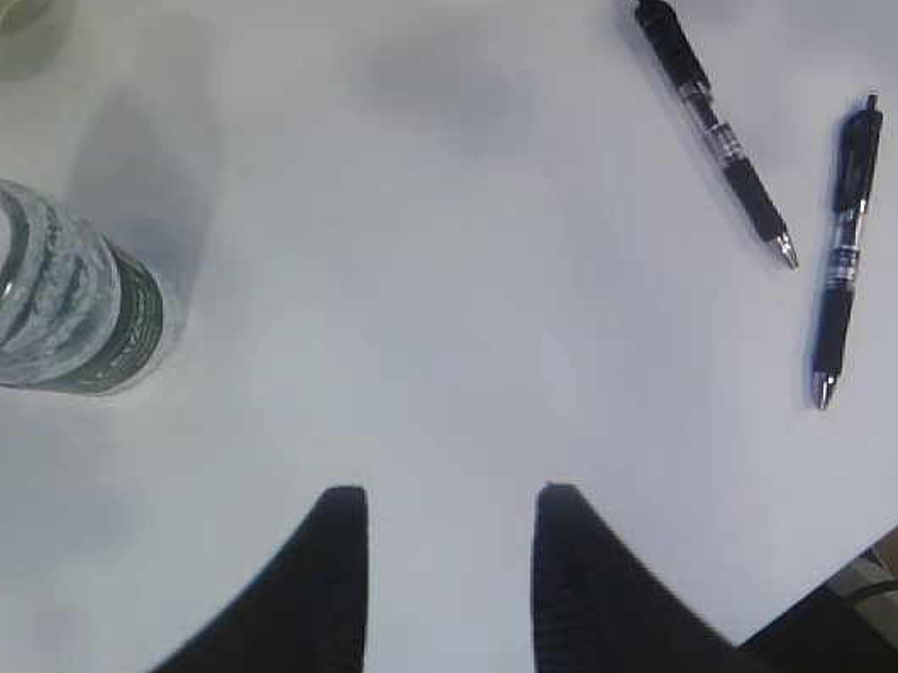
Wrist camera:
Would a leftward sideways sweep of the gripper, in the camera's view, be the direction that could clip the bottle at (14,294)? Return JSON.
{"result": "yes"}
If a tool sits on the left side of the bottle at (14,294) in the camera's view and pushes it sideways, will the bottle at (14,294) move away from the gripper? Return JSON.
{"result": "no"}
